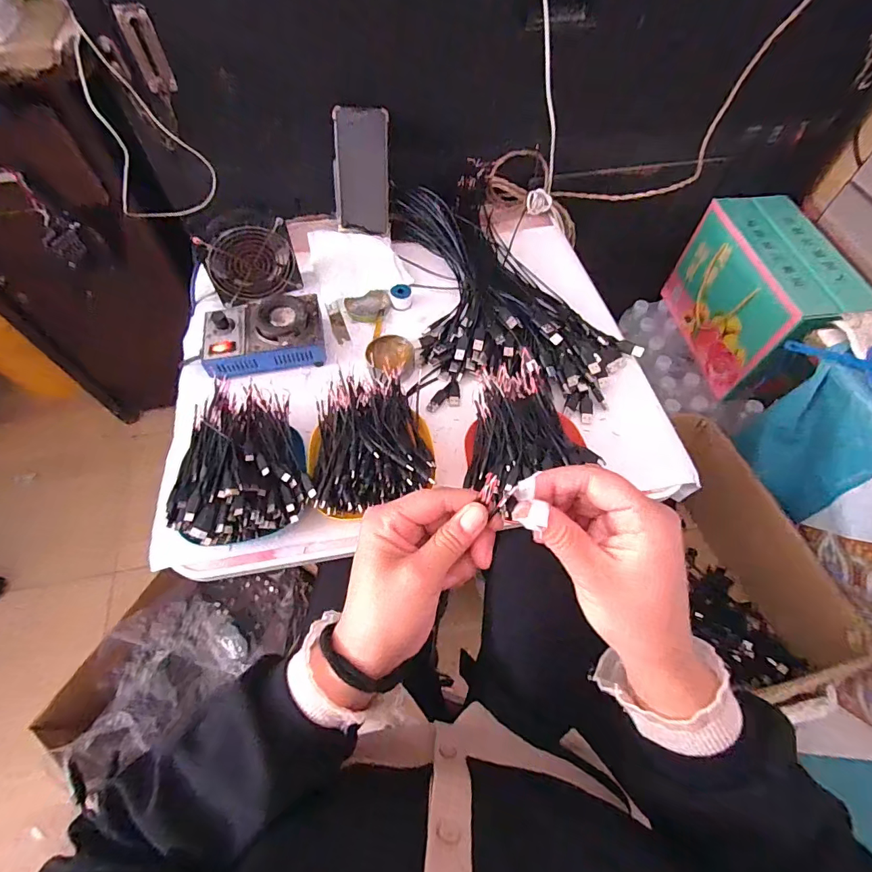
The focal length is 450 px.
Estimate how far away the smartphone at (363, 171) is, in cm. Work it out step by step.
Edges: (360, 107), (360, 232)
Real size across the line of sight ~ 18.8 cm
Apparent size = 232 - 107 = 125 px
Distance from the camera = focal length * real size / apparent size = 450 * 18.8 / 125 = 67.7 cm
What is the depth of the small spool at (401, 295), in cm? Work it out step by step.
Edges: (400, 283), (400, 310)
Real size across the line of sight ~ 4.0 cm
Apparent size = 310 - 283 = 27 px
Distance from the camera = focal length * real size / apparent size = 450 * 4.0 / 27 = 66.7 cm
